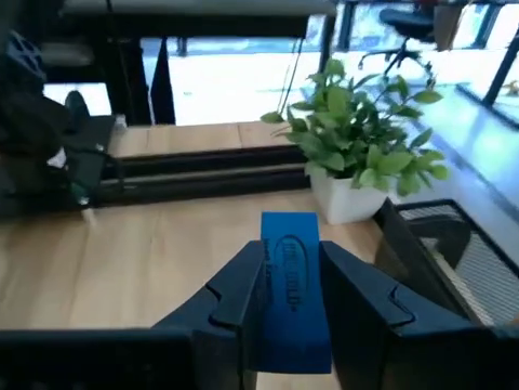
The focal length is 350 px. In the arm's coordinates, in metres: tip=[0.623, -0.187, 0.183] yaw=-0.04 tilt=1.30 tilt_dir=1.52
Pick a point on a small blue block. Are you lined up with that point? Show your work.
Small blue block: at (289, 284)
Going straight down, the gripper lands at: (295, 254)
Offset right in the picture: about -0.003 m
Offset up in the picture: about -0.012 m
Picture right, in the arm's axes = (cos(yaw), sin(yaw)) = (cos(-0.04), sin(-0.04)) = (0.999, -0.040)
Picture up, in the arm's axes = (-sin(yaw), cos(yaw)) = (0.040, 0.999)
Move = offset right * picture right + offset up * picture up = -0.003 * (0.999, -0.040) + (-0.012) * (0.040, 0.999) = (-0.003, -0.012) m
New position = tip + move = (0.623, -0.187) + (-0.003, -0.012) = (0.620, -0.199) m
Distance to move = sqrt((-0.003)^2 + (-0.012)^2) = 0.012 m
Lined up (within 0.02 m)? 0.012 < 0.02, so yes
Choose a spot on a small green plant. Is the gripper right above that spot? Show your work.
Small green plant: at (362, 137)
Going straight down, the gripper lands at: (295, 254)
Offset right in the picture: about 0.080 m
Offset up in the picture: about 0.198 m
Picture right, in the arm's axes = (cos(yaw), sin(yaw)) = (cos(-0.04), sin(-0.04)) = (0.999, -0.040)
Picture up, in the arm's axes = (-sin(yaw), cos(yaw)) = (0.040, 0.999)
Move = offset right * picture right + offset up * picture up = 0.080 * (0.999, -0.040) + 0.198 * (0.040, 0.999) = (0.088, 0.195) m
New position = tip + move = (0.623, -0.187) + (0.088, 0.195) = (0.711, 0.008) m
Distance to move = sqrt(0.088^2 + 0.195^2) = 0.214 m
Lined up (within 0.02 m)? 0.214 >= 0.02, so no
